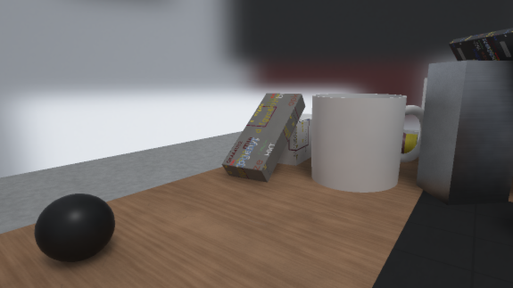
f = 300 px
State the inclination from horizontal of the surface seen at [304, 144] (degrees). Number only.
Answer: 90
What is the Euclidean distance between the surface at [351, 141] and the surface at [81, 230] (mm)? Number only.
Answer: 215
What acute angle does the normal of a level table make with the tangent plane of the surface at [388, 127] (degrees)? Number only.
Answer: 0
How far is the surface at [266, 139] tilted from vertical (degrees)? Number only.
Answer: 53
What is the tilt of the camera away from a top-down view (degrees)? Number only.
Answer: 78
